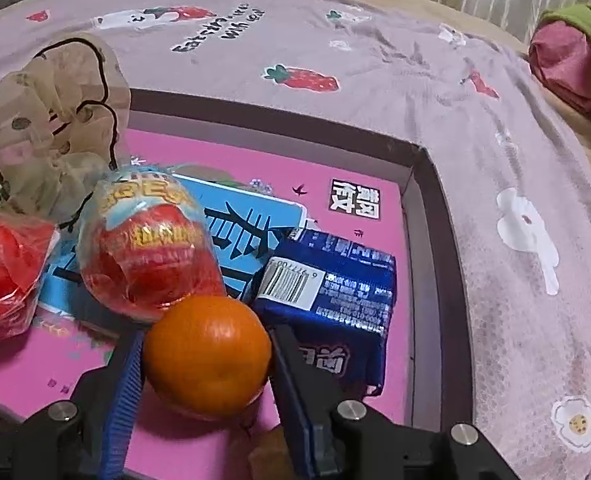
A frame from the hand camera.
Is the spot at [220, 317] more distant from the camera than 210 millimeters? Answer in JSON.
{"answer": false}
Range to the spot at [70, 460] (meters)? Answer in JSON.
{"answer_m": 0.056}
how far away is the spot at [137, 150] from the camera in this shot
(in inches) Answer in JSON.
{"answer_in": 9.3}
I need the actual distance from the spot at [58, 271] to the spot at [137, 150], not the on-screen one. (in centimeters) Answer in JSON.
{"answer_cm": 11.5}
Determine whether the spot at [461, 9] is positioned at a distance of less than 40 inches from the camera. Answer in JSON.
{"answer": false}
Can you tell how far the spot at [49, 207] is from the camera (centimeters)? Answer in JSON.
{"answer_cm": 14.9}
